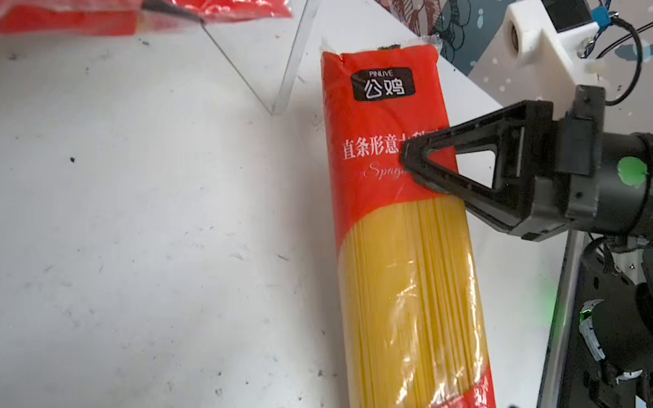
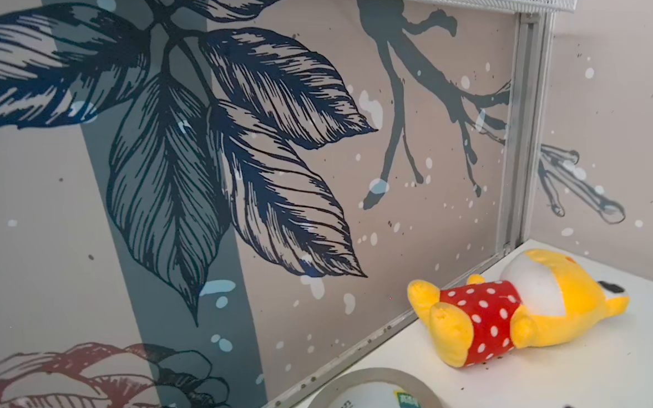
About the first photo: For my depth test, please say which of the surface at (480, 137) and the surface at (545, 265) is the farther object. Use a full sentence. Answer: Of the surface at (480, 137) and the surface at (545, 265), the one sitting further away is the surface at (545, 265).
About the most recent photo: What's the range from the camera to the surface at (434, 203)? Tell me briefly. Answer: The scene depth at the surface at (434, 203) is 49.5 cm.
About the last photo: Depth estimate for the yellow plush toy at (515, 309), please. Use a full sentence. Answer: The distance from the camera to the yellow plush toy at (515, 309) is 32.7 cm.
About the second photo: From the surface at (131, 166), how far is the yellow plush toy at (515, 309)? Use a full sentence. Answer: From the surface at (131, 166) to the yellow plush toy at (515, 309) it is 33.5 cm.
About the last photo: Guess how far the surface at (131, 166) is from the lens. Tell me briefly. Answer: The surface at (131, 166) sits 29.3 cm from the camera.
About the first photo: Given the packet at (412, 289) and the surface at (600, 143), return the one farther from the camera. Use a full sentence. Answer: Between the packet at (412, 289) and the surface at (600, 143), the object deeper in the scene is the packet at (412, 289).
